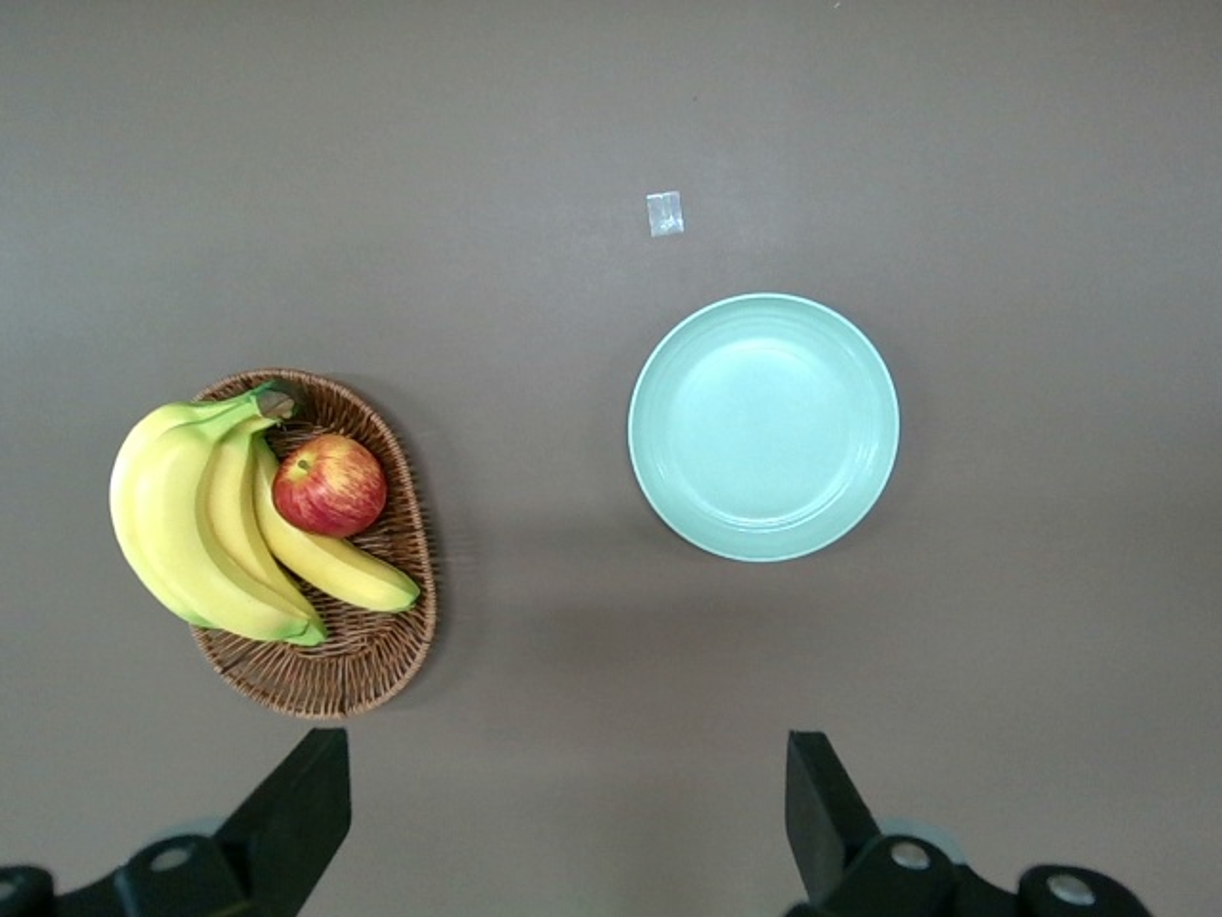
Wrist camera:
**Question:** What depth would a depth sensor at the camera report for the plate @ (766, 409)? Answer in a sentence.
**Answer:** The plate @ (766, 409) sits 55.9 centimetres from the camera.

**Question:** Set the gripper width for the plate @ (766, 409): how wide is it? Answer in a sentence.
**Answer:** The physical width of the plate @ (766, 409) comes out to 19.5 centimetres.

